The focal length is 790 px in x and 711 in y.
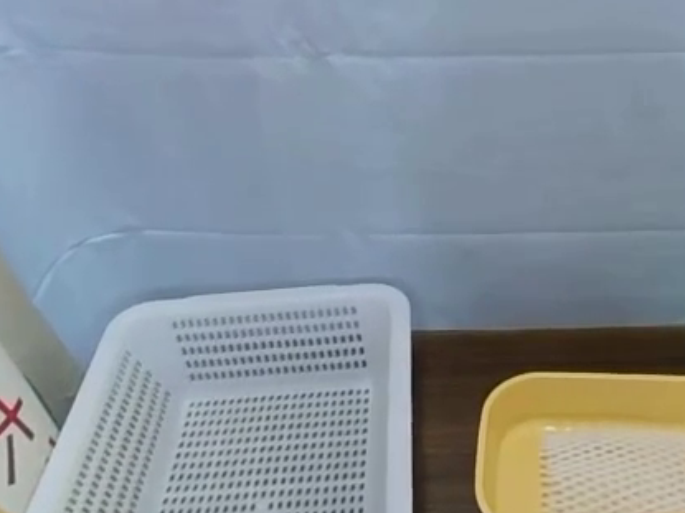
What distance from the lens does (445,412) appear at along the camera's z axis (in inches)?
28.00

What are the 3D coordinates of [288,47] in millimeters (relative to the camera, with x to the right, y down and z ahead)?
(-37, -166, 566)

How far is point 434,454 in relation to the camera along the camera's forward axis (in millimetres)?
691

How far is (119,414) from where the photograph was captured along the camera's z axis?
71.5cm

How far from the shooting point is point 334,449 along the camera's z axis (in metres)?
0.719

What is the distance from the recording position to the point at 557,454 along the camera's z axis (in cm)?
62.1

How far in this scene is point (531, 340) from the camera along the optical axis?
2.447 feet

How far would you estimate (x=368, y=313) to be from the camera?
0.733 metres

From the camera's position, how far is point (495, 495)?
63.6 centimetres

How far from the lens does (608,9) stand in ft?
1.638

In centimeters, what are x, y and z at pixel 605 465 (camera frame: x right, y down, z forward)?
(20.7, 18.3, 60.6)
